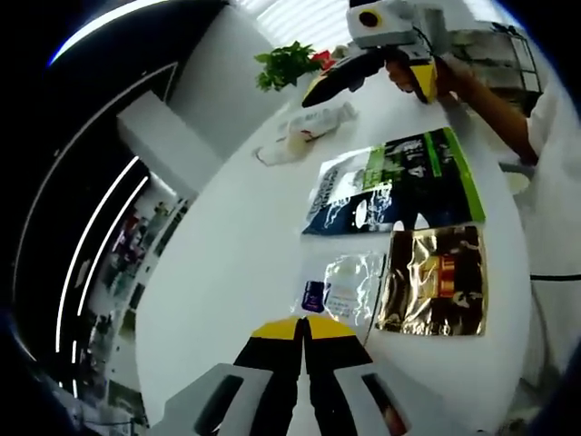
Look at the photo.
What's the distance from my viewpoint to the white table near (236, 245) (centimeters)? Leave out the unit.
26.3
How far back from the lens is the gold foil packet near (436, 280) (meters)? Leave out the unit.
0.084
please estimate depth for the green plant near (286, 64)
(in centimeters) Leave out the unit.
68.4
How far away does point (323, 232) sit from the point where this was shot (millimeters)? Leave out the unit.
166
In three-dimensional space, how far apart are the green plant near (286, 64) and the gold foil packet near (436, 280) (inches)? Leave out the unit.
41.1
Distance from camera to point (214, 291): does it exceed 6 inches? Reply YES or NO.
YES.
